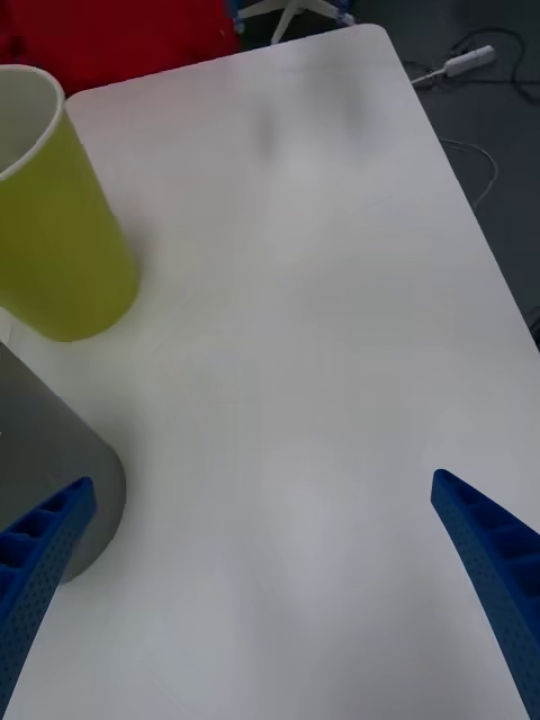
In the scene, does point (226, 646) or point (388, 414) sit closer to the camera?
point (226, 646)

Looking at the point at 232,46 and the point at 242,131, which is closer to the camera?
the point at 242,131

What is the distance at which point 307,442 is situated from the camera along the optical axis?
43.3cm

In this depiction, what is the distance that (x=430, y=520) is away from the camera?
0.382 meters

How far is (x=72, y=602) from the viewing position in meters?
0.401

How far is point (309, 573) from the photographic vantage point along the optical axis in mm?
378

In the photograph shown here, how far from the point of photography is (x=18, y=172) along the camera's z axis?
1.139 ft

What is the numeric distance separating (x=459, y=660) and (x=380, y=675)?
60mm

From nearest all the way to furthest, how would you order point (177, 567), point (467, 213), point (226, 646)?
1. point (226, 646)
2. point (177, 567)
3. point (467, 213)

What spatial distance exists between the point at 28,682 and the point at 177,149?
0.691 meters

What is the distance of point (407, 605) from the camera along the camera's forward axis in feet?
1.163

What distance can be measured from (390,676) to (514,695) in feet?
0.283

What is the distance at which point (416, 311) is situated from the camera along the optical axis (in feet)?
1.582

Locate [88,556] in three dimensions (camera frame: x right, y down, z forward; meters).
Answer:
(-0.163, 0.175, 0.397)

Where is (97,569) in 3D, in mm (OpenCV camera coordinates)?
(-160, 194, 411)

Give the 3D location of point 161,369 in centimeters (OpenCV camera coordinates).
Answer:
(-12.1, 0.8, 50.2)

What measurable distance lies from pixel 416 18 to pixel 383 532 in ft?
8.118

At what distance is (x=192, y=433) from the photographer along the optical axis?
45.8 centimetres

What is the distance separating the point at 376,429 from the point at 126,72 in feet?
2.727

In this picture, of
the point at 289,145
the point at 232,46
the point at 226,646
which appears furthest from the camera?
the point at 232,46

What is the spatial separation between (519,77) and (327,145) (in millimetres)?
1665

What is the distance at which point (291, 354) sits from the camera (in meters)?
0.482

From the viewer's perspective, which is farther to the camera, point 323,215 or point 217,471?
point 323,215
